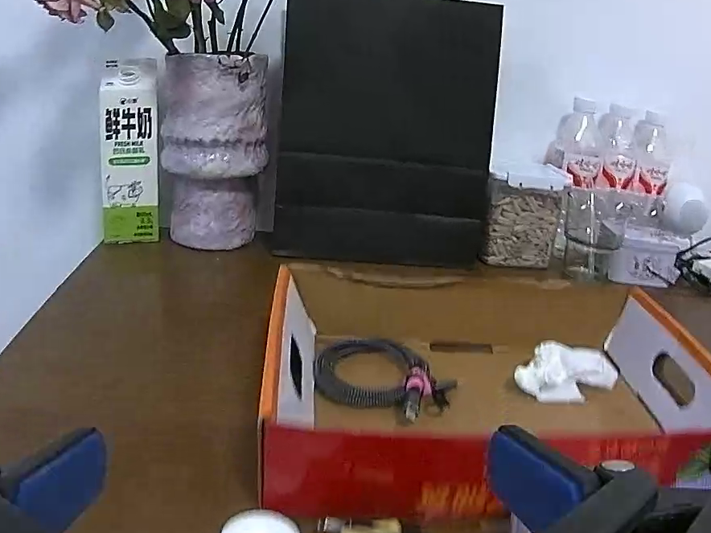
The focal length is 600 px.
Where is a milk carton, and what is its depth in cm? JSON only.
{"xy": [126, 95], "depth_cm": 68.5}
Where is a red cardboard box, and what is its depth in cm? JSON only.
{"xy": [327, 457], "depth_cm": 30.1}
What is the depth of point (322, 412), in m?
0.431
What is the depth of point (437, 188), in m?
0.699
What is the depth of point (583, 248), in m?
0.703
